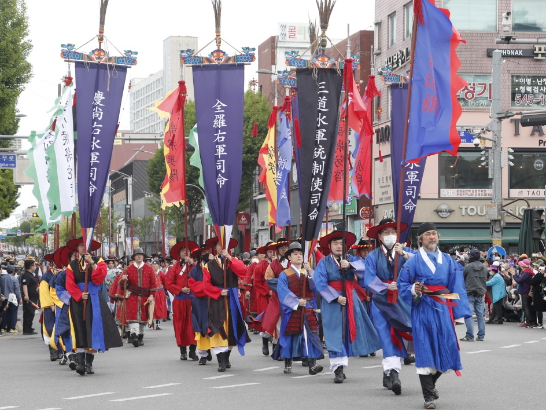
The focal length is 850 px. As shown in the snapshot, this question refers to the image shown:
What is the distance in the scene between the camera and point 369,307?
1216 centimetres

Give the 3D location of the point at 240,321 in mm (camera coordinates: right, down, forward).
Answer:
(-476, 1697, 12437)

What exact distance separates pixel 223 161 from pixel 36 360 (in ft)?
16.3

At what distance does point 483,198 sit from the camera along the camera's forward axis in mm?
37347

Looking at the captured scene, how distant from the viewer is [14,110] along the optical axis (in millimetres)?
25435

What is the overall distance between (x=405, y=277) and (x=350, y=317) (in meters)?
2.06

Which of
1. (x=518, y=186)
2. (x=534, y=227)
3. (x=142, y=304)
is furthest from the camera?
(x=518, y=186)

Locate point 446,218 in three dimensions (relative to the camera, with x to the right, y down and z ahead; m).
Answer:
(7.56, 0.57, 37.25)

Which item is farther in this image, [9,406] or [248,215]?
[248,215]

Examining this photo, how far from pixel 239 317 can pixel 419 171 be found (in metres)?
4.60

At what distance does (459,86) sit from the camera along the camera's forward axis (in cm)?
1022

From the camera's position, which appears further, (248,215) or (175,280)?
(248,215)

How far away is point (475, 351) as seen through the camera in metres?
14.1

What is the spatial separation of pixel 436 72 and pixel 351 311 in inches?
123

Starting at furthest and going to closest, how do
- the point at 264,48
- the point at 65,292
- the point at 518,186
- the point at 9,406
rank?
the point at 264,48 > the point at 518,186 > the point at 65,292 > the point at 9,406

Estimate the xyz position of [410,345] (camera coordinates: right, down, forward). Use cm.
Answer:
(169, 171, 1044)

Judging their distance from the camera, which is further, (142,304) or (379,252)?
(142,304)

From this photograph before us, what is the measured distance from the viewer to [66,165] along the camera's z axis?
1487 cm

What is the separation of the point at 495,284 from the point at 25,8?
15.0 meters

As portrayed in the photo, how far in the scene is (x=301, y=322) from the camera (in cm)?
1154

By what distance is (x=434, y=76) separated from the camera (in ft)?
33.5

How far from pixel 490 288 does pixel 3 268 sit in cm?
1224

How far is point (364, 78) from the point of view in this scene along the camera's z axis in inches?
1729
